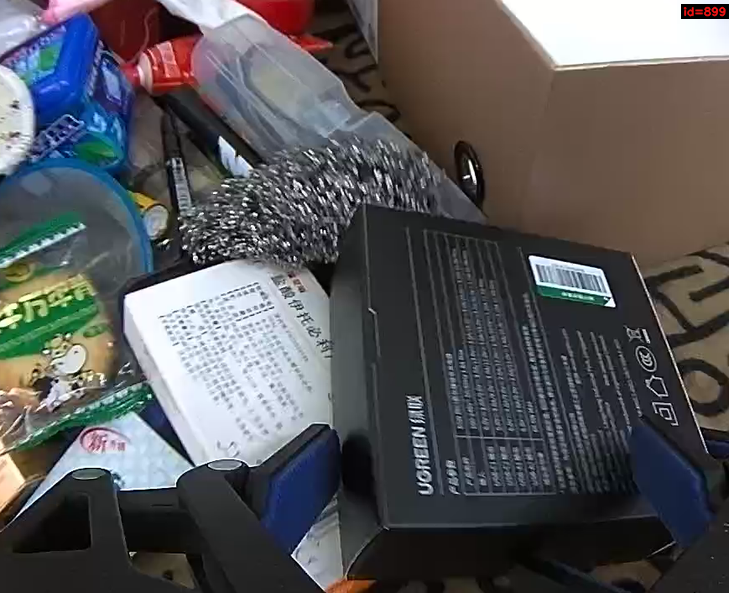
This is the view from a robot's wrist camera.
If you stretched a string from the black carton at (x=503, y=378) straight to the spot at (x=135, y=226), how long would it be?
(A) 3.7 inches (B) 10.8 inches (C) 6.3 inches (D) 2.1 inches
(C)
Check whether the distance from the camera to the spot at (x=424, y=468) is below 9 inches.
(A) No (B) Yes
(B)
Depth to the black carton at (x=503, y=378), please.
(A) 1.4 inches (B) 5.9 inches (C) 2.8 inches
(B)
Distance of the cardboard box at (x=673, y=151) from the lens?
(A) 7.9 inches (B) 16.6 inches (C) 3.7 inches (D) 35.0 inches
(A)
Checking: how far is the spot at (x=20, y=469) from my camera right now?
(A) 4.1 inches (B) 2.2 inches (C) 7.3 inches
(C)
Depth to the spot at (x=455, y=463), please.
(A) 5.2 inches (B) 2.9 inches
(A)
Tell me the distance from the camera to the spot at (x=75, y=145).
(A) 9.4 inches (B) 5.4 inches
(A)
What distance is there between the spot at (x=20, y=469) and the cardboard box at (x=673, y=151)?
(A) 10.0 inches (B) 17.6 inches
(A)
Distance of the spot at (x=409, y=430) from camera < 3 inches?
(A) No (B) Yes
(A)
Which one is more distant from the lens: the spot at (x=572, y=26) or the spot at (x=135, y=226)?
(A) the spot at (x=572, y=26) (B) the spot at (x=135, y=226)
(A)
